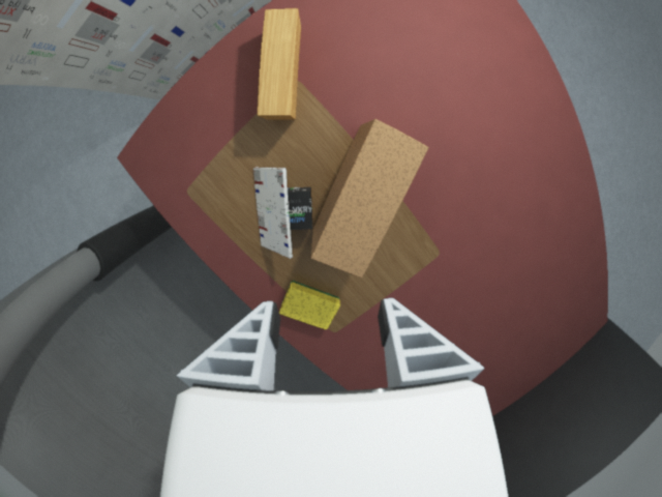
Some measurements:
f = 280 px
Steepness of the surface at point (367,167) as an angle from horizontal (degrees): 0
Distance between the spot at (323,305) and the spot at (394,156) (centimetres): 27.4
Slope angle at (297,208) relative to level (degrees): 0
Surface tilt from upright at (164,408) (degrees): 0
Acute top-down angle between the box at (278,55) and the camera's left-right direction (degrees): 87
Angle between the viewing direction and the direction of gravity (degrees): 22
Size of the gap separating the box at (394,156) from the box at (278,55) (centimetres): 9.1
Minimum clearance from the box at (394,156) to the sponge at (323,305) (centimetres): 9.7
